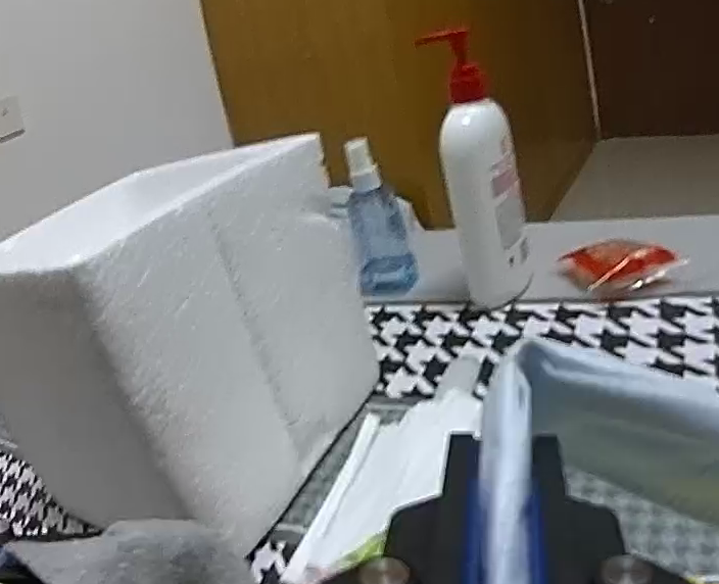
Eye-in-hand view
<question>what is distance of pixel (662, 202) to the camera
I need it in metres.</question>
<answer>2.54</answer>
<question>How far would I have to move to get from pixel (258, 226) to pixel (623, 98) in a straight line? I need it in metres.</question>
<answer>3.79</answer>
<question>What depth would a depth sensor at the camera report for pixel (646, 281)? I need it in metres.</question>
<answer>0.40</answer>
<question>i need the depth for pixel (266, 327)
I need it in metres.</question>
<answer>0.30</answer>
